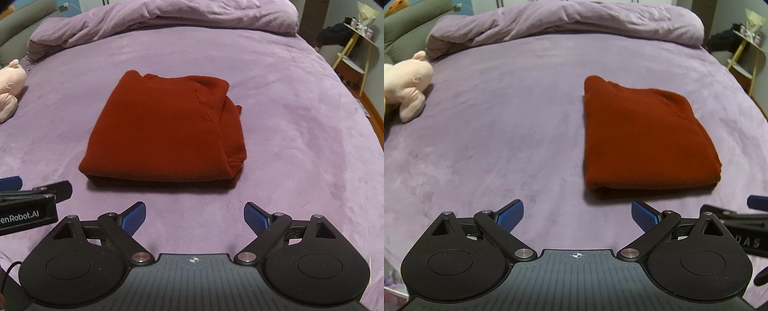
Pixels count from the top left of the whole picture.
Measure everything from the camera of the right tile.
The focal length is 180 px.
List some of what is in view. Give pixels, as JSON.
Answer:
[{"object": "pink plush toy", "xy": [404, 82]}]

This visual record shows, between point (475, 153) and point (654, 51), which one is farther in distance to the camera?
point (654, 51)

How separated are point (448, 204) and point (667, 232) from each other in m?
0.300

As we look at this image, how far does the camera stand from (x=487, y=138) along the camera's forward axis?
0.314 metres

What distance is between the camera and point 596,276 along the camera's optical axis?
0.050 m

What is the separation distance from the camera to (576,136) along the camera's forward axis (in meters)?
0.310

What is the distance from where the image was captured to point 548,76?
1.440 feet

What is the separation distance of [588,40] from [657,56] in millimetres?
289

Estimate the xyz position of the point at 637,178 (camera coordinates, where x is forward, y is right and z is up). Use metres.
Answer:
(0.215, 0.075, -0.026)

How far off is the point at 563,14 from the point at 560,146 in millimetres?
723

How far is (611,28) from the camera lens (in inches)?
26.21

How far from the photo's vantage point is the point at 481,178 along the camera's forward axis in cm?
26.3

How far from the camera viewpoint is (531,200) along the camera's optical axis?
243 mm

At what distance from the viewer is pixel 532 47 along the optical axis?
590 millimetres

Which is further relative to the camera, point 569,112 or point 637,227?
point 569,112

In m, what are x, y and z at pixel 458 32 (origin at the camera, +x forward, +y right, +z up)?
(0.601, -0.617, 0.658)

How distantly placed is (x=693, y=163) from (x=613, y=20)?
749 mm

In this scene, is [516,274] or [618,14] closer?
[516,274]
